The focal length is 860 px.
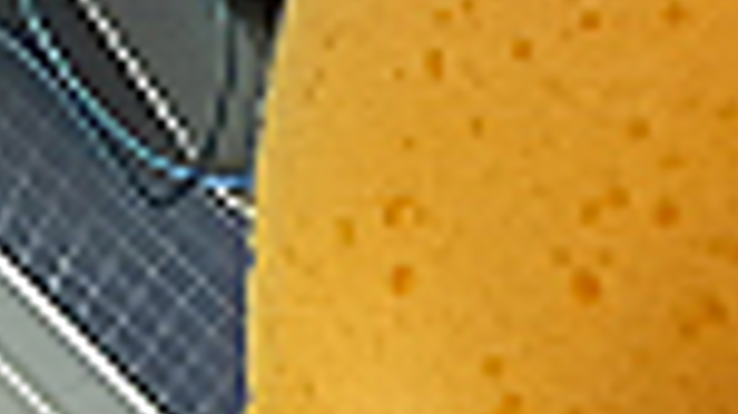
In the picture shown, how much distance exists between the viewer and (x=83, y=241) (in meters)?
1.000

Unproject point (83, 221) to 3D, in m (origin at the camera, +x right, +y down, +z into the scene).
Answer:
(-0.318, 0.018, 0.985)

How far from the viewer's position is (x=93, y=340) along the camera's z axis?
107.7cm

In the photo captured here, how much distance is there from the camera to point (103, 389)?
105.1cm

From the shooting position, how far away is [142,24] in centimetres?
51.7

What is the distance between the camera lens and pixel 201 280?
931mm

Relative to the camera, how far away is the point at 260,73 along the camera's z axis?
486 mm

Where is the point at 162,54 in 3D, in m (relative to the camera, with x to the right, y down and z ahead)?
(-0.119, -0.088, 0.517)

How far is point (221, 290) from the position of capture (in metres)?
0.920

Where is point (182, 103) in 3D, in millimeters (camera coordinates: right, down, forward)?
(-109, -60, 521)

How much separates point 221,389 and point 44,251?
27.0 centimetres

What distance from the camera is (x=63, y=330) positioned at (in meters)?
1.069

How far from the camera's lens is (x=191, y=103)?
0.517 meters
